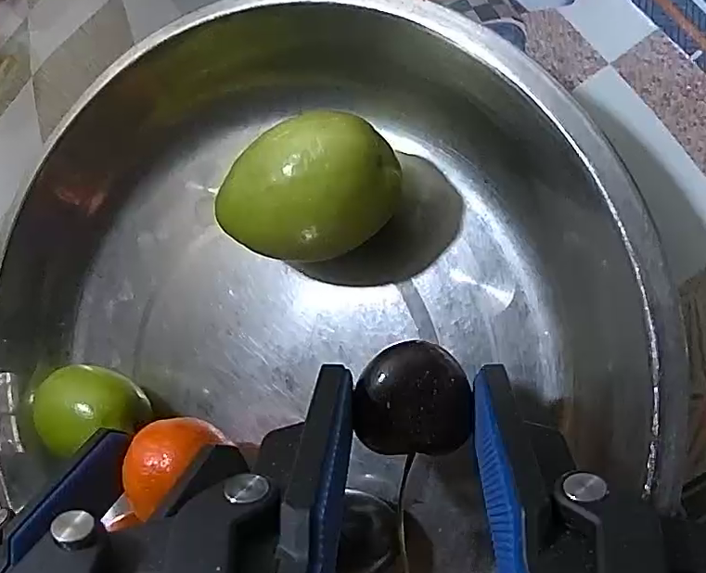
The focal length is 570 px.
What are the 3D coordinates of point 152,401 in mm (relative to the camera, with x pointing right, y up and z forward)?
(-72, -42, 193)

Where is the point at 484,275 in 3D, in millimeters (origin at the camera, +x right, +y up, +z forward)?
(36, 3, 151)

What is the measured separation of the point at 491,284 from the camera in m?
0.150

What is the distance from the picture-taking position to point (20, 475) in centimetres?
18.7

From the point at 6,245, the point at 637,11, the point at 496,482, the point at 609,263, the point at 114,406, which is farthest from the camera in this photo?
the point at 6,245

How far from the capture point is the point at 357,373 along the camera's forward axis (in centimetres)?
16.4

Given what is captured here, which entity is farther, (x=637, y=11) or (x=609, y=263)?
(x=637, y=11)

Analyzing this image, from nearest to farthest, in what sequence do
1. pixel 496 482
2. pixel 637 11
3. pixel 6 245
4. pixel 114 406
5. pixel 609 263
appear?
pixel 496 482 < pixel 609 263 < pixel 637 11 < pixel 114 406 < pixel 6 245

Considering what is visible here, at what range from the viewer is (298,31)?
0.514 ft

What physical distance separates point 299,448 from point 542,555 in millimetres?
45

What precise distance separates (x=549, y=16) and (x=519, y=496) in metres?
0.139

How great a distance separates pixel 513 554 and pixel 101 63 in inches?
9.96

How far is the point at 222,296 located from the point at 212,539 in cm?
12.0

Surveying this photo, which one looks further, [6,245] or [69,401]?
[6,245]

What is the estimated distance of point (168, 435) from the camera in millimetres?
148

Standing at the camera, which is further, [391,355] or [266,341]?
[266,341]

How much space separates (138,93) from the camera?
18.2cm

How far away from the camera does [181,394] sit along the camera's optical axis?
0.189 meters

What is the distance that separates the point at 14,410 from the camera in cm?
19.4

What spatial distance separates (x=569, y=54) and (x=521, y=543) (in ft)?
0.442

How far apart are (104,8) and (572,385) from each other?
0.264 metres

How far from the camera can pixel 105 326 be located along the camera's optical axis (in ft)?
0.677

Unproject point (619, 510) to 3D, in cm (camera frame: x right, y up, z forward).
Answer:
(3.8, -3.4, 7.3)
